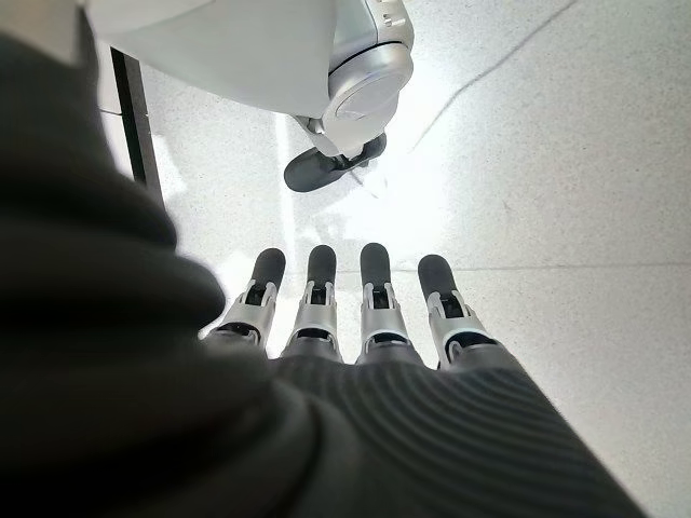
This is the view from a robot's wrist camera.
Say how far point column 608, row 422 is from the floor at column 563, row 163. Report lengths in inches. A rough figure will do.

19 in

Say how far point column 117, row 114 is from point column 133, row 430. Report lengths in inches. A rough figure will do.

22 in

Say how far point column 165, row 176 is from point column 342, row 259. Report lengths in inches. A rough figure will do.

14 in

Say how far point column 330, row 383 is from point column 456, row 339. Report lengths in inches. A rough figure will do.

2 in

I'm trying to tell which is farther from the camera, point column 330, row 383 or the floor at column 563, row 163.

The floor at column 563, row 163

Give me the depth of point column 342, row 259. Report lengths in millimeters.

599 mm

